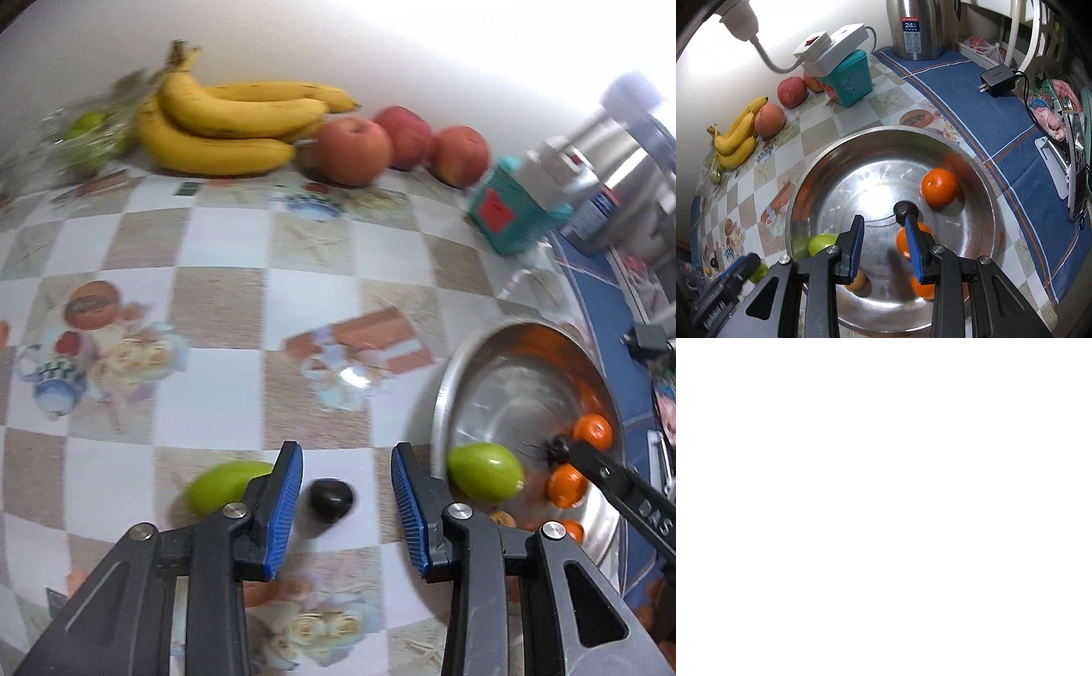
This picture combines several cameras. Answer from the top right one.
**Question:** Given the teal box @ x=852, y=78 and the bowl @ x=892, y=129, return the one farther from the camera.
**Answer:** the teal box

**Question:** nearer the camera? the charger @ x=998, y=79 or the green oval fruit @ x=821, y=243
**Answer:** the green oval fruit

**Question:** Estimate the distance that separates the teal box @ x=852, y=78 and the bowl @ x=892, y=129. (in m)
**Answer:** around 0.123m

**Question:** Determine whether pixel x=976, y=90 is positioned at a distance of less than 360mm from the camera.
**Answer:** yes

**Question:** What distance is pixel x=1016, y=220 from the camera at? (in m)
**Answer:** around 0.142m

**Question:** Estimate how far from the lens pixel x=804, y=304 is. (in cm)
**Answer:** around 14.7cm

